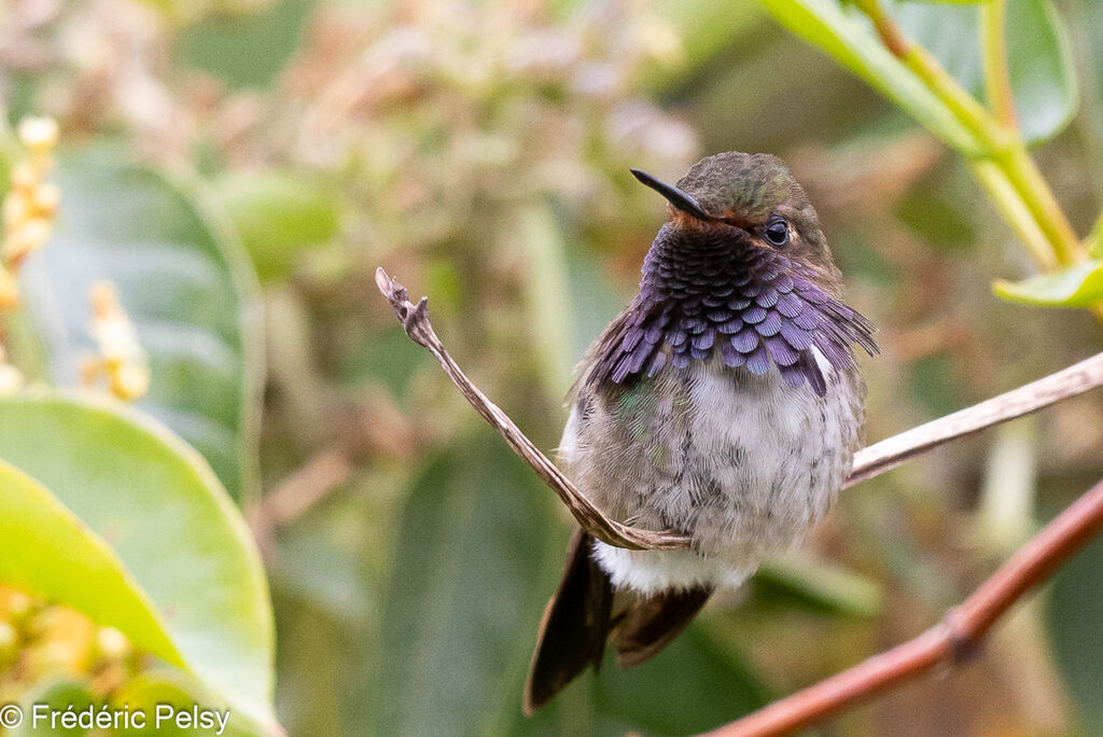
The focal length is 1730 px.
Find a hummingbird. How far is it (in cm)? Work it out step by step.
Pixel: (704, 412)
Opposite edges: (533, 711), (793, 178)
Apparent span = sqrt((793 - 533)**2 + (711 - 178)**2) = 593 px
Actual span ~ 6.7 cm
Distance = focal length * actual span / apparent span = 1730 * 6.7 / 593 = 19.5 cm
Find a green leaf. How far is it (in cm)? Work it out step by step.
Pixel: (158, 304)
Opposite edges: (66, 157), (255, 482)
Apparent span = sqrt((255 - 66)**2 + (482 - 157)**2) = 376 px
Actual span ~ 5.4 cm
Distance = focal length * actual span / apparent span = 1730 * 5.4 / 376 = 24.8 cm
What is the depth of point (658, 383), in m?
0.192
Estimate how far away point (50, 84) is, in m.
0.312
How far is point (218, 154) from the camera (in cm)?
31.6
